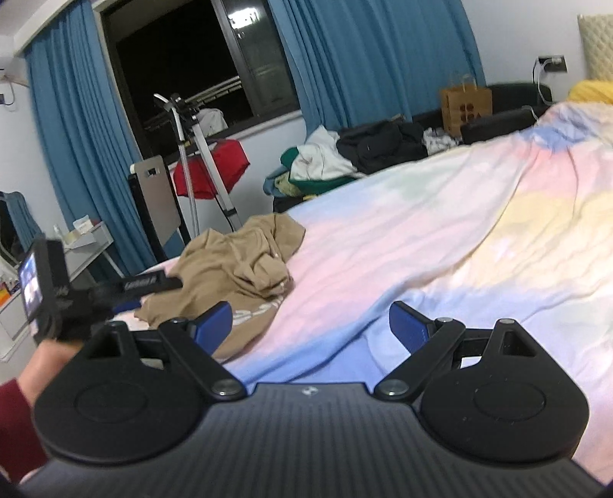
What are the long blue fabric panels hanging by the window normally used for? They are curtains, used to block light and give privacy.
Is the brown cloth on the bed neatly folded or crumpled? The brown cloth is crumpled.
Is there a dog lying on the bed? No, there is no dog on the bed.
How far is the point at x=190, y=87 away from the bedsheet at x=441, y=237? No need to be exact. approx 2.1 metres
